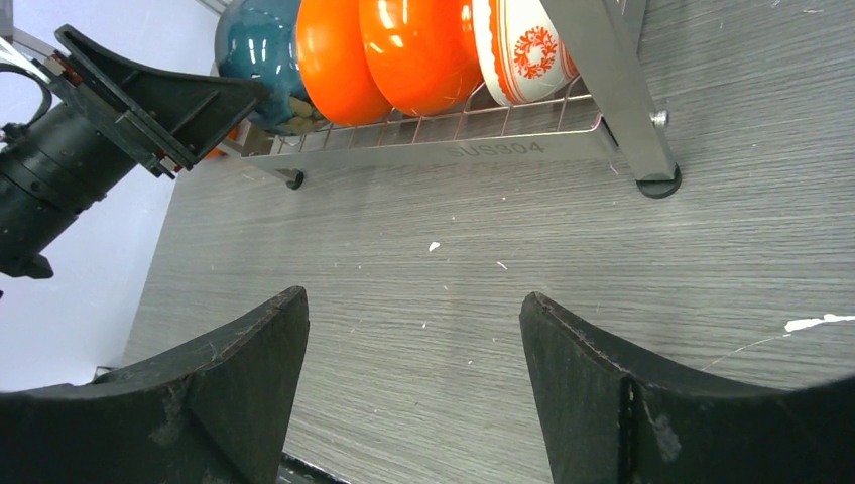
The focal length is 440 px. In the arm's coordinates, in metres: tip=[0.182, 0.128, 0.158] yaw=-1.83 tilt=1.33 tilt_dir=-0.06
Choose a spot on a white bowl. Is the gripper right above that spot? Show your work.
White bowl: pixel (523, 57)
Going straight down, the gripper lands at: (573, 351)
Offset right in the picture: about 0.032 m, after correcting for the viewing angle (in raw pixels, the point is left of the landing spot)
Offset up in the picture: about 0.124 m
Picture right, in the arm's axes = (cos(yaw), sin(yaw)) = (cos(-1.83), sin(-1.83)) = (-0.256, -0.967)
Picture up, in the arm's axes = (-sin(yaw), cos(yaw)) = (0.967, -0.256)
Move = offset right * picture right + offset up * picture up = 0.032 * (-0.256, -0.967) + 0.124 * (0.967, -0.256) = (0.112, -0.063) m
New position = tip + move = (0.182, 0.128) + (0.112, -0.063) = (0.294, 0.065) m
Length of the move = sqrt(0.112^2 + (-0.063)^2) = 0.129 m
Lined up (within 0.02 m)? 0.129 >= 0.02, so no
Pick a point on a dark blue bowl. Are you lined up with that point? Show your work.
Dark blue bowl: pixel (253, 39)
Going straight down, the gripper lands at: (573, 351)
Offset right in the picture: about -0.161 m
Offset up in the picture: about 0.233 m
Picture right, in the arm's axes = (cos(yaw), sin(yaw)) = (cos(-1.83), sin(-1.83)) = (-0.256, -0.967)
Picture up, in the arm's axes = (-sin(yaw), cos(yaw)) = (0.967, -0.256)
Move = offset right * picture right + offset up * picture up = -0.161 * (-0.256, -0.967) + 0.233 * (0.967, -0.256) = (0.267, 0.096) m
New position = tip + move = (0.182, 0.128) + (0.267, 0.096) = (0.449, 0.224) m
Length of the move = sqrt(0.267^2 + 0.096^2) = 0.284 m
Lined up (within 0.02 m)? 0.284 >= 0.02, so no
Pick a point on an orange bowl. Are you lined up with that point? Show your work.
Orange bowl: pixel (416, 30)
Going straight down, the gripper lands at: (573, 351)
Offset right in the picture: about -0.024 m
Offset up in the picture: about 0.170 m
Picture right, in the arm's axes = (cos(yaw), sin(yaw)) = (cos(-1.83), sin(-1.83)) = (-0.256, -0.967)
Picture up, in the arm's axes = (-sin(yaw), cos(yaw)) = (0.967, -0.256)
Move = offset right * picture right + offset up * picture up = -0.024 * (-0.256, -0.967) + 0.170 * (0.967, -0.256) = (0.171, -0.020) m
New position = tip + move = (0.182, 0.128) + (0.171, -0.020) = (0.353, 0.108) m
Length of the move = sqrt(0.171^2 + (-0.020)^2) = 0.172 m
Lined up (within 0.02 m)? 0.172 >= 0.02, so no
